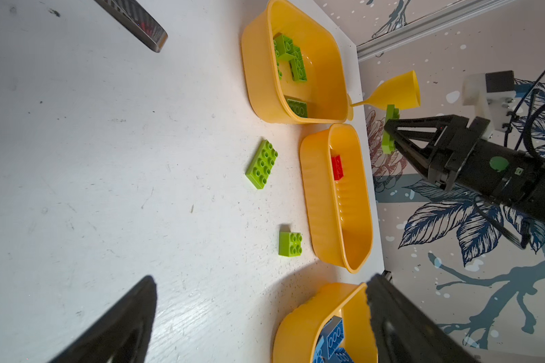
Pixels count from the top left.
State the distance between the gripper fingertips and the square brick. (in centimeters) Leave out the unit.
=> 25.8
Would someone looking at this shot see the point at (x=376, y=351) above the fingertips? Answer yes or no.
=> No.
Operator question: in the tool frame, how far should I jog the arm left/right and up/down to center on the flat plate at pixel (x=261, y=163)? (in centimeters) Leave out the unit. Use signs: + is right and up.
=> [0.4, -7.0]
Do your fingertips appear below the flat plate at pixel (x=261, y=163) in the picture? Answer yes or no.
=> Yes.
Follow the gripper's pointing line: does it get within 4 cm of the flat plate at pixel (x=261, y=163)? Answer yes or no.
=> No.
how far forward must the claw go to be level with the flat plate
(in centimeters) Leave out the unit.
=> 22.5
